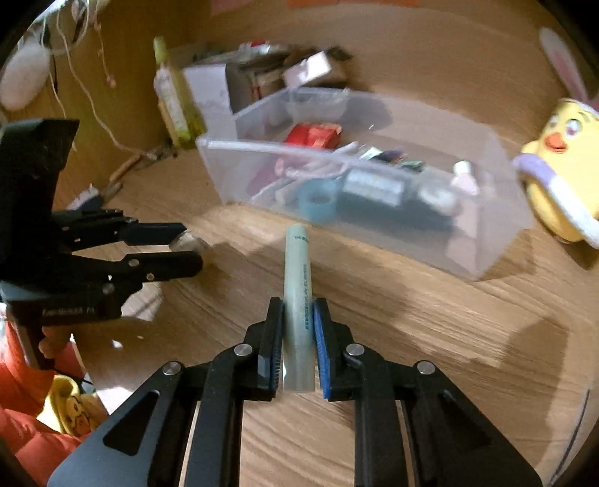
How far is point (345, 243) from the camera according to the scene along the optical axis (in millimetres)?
182

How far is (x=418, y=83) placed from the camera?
238mm

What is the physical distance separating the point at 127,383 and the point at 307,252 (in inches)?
6.96

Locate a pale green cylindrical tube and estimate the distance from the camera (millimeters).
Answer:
(298, 300), 118 millimeters

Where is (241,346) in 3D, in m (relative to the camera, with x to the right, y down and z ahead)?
(-0.020, 0.037, 0.080)

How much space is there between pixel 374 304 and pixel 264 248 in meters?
0.098

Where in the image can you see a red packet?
(315,135)

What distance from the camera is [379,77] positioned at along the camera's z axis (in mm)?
265

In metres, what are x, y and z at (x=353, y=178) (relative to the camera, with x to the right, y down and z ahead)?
(0.036, -0.043, 0.135)

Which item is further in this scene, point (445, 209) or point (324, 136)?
point (324, 136)

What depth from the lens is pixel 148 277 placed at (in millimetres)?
118

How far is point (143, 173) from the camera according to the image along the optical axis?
0.336m

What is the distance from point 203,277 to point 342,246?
0.116 metres

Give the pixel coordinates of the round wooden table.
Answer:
[431,337]

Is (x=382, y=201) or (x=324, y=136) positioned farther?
(x=324, y=136)

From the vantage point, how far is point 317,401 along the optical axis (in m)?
0.113

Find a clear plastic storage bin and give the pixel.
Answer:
[487, 240]

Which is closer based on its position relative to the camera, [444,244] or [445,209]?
[445,209]

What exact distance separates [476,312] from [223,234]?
8.81 inches

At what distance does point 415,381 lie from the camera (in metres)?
0.061

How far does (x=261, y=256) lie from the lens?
186mm

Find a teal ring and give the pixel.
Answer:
(318, 199)
